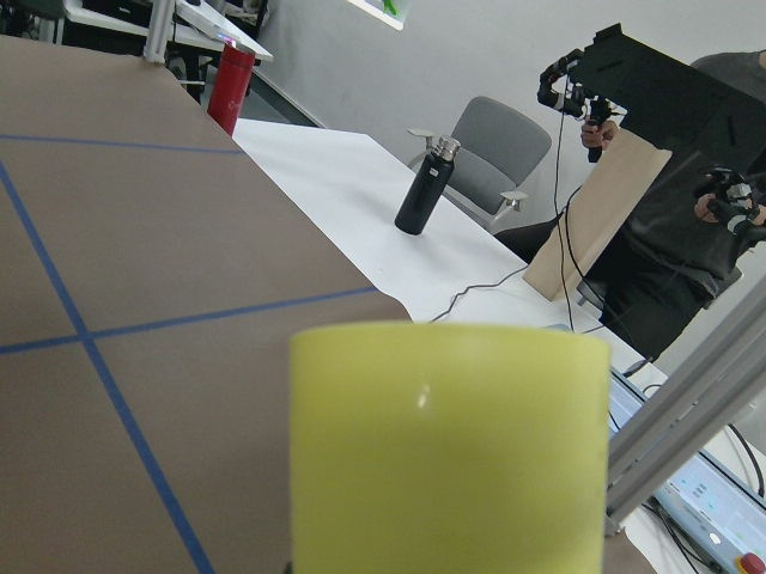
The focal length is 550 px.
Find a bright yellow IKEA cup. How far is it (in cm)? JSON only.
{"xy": [448, 443], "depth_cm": 11.0}
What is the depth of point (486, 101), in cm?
254.4
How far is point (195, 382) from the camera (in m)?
0.538
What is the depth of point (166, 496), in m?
0.434
